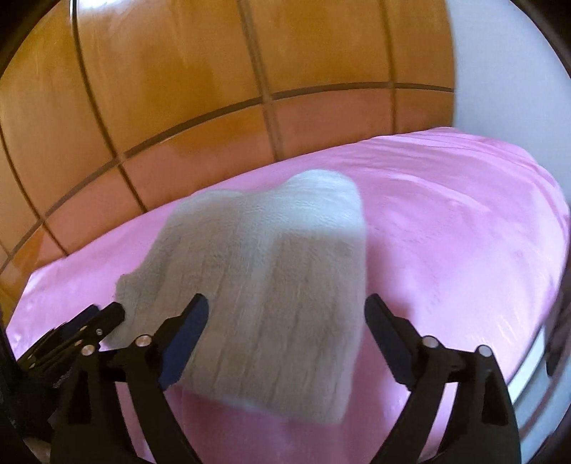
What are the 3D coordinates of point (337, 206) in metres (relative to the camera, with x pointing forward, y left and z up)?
(0.184, -0.047, 0.025)

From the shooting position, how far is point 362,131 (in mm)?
471

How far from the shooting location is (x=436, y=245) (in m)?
0.198

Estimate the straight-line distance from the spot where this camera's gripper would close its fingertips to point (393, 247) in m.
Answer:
0.145

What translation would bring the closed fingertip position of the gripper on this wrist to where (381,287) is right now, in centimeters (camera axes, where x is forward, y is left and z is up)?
(5.6, -9.0, -1.2)

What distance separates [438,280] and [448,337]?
0.059 m

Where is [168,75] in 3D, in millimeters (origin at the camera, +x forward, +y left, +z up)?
(281, 212, 295)

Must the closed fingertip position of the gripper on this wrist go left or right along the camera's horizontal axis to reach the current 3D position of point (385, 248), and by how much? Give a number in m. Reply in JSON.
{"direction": "right", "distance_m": 0.109}

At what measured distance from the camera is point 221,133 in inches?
15.61

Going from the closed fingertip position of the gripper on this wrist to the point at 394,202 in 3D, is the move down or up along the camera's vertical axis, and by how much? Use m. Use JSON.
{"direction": "up", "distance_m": 0.081}

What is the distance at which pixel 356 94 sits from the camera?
15.84 inches

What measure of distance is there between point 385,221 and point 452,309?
133 millimetres

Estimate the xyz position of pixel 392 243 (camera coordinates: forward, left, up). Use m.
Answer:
(0.216, -0.119, -0.009)

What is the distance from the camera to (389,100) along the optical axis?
0.424m

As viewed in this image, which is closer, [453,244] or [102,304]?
[453,244]

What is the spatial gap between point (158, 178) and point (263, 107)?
273 millimetres

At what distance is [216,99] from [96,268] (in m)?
0.457

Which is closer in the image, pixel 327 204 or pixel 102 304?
pixel 327 204

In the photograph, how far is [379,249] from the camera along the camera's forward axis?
8.54 inches

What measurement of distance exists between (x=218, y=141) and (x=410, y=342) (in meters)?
0.451

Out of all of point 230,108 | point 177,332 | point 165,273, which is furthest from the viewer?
point 230,108

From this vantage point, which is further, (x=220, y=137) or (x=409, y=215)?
(x=220, y=137)

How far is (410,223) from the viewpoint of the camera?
23.0 cm

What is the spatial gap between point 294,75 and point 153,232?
0.434 m

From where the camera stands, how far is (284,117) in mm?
408

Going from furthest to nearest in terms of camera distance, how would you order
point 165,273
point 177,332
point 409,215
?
point 409,215 → point 165,273 → point 177,332

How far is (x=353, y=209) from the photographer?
186mm
